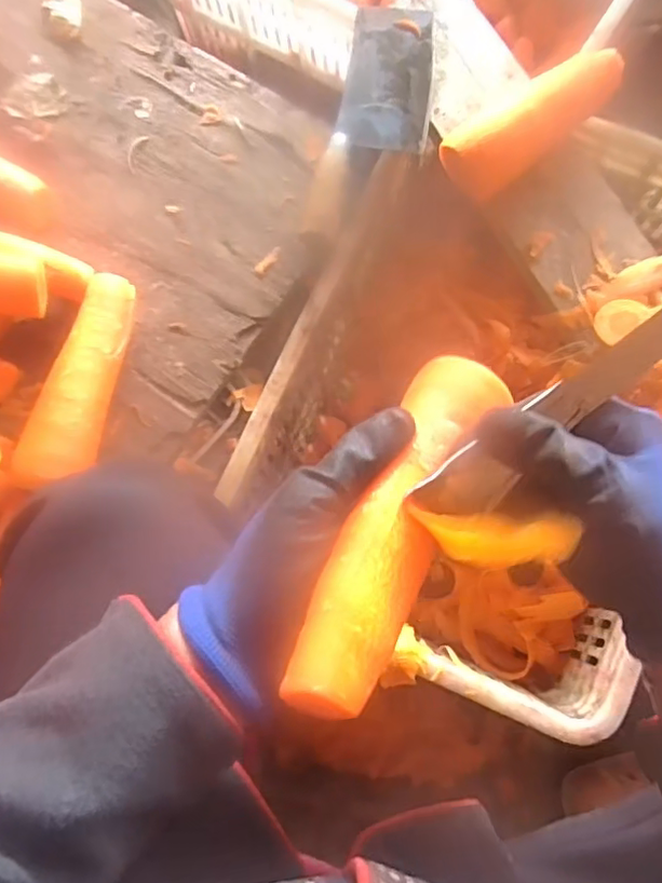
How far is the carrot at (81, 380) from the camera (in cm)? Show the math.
Opposite edges: (124, 277), (33, 487)
True size ≈ 17.9 cm
Size in pixels = sqrt((124 - 33)^2 + (487 - 277)^2) = 229 px
Focal length ≈ 610 px
Depth = focal length * true size / size in pixels = 610 * 17.9 / 229 = 47.7 cm
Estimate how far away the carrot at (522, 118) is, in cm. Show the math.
Opposite edges: (452, 182), (622, 56)
True size ≈ 17.4 cm
Size in pixels = sqrt((622 - 452)^2 + (182 - 56)^2) = 212 px
Depth = focal length * true size / size in pixels = 610 * 17.4 / 212 = 50.1 cm
